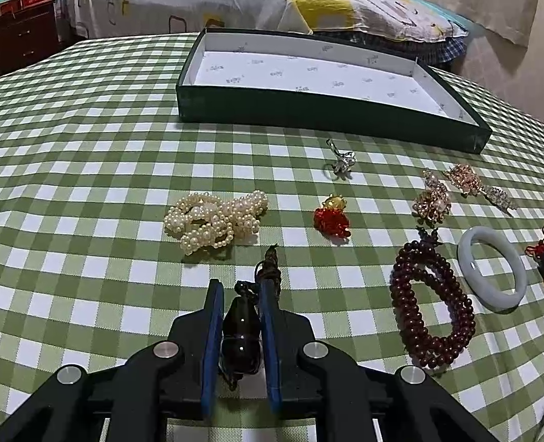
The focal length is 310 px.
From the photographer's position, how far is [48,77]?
1.039ft

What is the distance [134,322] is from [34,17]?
2125 millimetres

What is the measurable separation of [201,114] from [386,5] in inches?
44.70

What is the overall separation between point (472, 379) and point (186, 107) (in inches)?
11.18

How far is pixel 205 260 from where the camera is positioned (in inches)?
6.62

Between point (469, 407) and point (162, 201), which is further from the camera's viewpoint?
point (162, 201)

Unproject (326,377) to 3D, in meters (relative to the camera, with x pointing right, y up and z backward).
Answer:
(0.013, -0.036, -0.066)

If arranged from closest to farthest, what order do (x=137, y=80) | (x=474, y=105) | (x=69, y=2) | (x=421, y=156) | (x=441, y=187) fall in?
(x=441, y=187) < (x=421, y=156) < (x=137, y=80) < (x=474, y=105) < (x=69, y=2)

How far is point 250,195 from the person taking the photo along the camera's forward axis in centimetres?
18.9

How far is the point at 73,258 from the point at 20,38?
2073mm

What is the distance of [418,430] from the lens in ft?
0.161

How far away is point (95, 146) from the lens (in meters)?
0.223

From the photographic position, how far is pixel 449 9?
1.213 metres

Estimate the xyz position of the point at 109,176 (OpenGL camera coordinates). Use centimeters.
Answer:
(-11.5, 3.1, -20.1)

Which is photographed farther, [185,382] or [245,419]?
[245,419]

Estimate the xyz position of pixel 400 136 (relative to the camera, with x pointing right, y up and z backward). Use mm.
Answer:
(127, 81, -281)

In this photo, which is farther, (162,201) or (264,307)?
(162,201)

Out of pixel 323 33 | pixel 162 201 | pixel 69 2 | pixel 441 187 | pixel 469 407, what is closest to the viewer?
pixel 469 407

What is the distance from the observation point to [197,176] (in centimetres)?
21.3

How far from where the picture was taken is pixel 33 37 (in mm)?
1265

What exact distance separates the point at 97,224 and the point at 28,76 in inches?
13.96

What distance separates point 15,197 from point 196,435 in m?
0.201

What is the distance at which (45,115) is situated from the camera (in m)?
0.250
